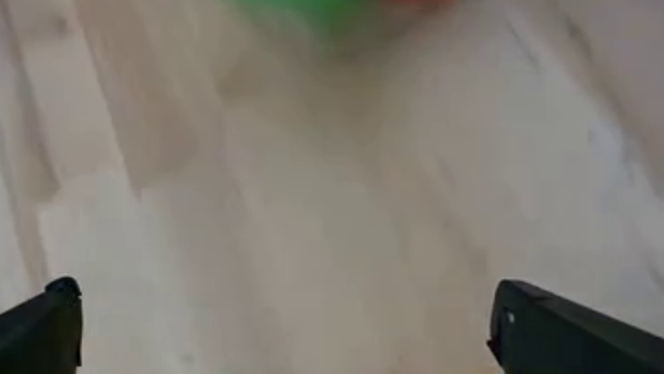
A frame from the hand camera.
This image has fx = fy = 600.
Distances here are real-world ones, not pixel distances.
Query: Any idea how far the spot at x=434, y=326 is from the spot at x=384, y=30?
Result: 89 millimeters
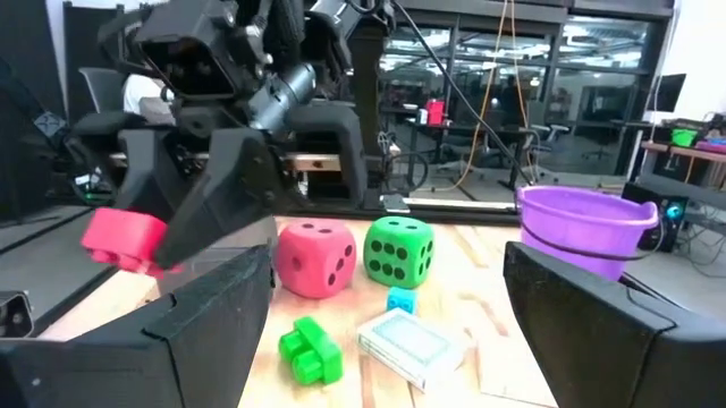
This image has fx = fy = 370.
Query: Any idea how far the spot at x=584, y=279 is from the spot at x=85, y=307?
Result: 498 millimeters
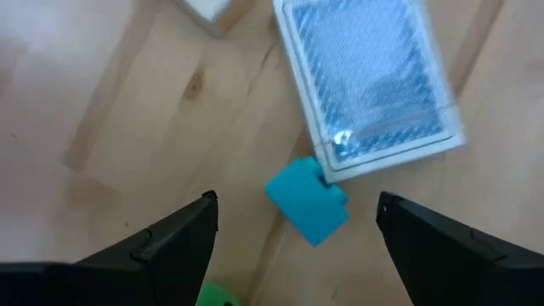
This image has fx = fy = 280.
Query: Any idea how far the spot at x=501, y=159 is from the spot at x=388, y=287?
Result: 87 millimeters
